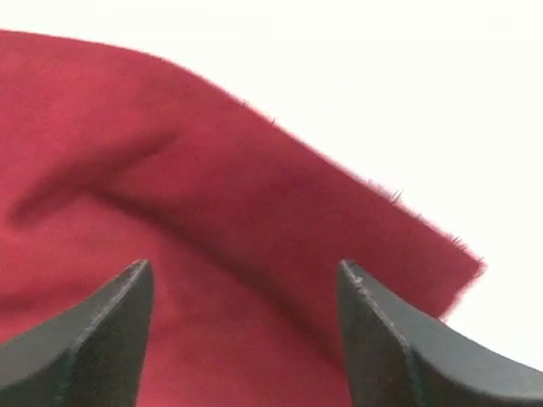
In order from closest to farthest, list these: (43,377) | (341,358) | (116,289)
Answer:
1. (43,377)
2. (116,289)
3. (341,358)

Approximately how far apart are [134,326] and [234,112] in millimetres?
73

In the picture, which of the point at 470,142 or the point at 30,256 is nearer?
the point at 470,142

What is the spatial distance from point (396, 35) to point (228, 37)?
0.161 ft

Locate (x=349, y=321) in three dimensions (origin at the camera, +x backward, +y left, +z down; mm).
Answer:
(-130, -19, 28)

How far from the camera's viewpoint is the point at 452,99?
153 millimetres

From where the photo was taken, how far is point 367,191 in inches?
6.40

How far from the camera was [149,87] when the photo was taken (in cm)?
17.0

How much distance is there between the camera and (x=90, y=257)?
0.186 meters

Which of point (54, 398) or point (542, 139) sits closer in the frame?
point (54, 398)

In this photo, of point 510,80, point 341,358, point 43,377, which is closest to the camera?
point 43,377

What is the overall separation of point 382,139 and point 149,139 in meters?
0.073

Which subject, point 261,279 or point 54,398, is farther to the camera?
point 261,279

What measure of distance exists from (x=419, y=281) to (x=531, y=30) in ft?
0.250

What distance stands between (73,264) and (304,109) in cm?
9.7

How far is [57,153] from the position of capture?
0.585ft

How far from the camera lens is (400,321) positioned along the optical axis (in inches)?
3.96

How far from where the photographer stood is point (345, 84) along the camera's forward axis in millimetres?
159

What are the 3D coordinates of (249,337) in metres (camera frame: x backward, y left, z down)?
(-0.184, 0.008, 0.046)

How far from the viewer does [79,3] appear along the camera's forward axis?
171mm

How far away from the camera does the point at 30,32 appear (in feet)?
0.579

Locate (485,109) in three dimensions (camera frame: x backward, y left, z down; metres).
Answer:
(-0.152, -0.059, -0.026)

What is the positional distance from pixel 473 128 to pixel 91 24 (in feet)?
0.400
